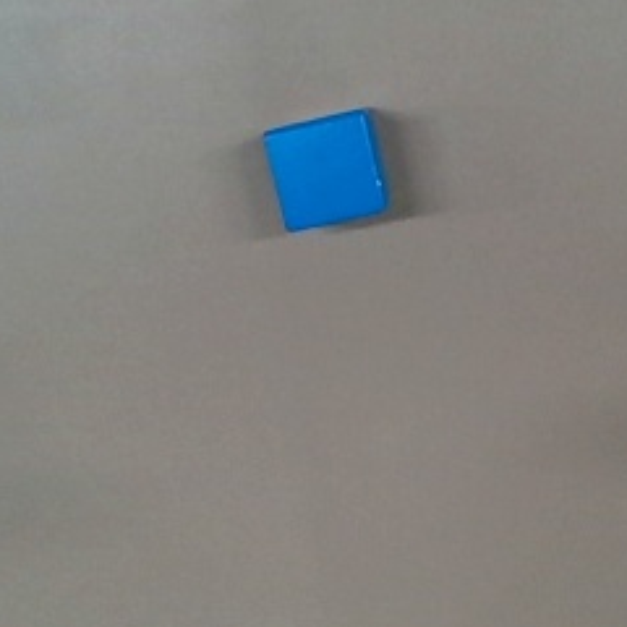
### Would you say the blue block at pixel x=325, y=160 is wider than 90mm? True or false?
false

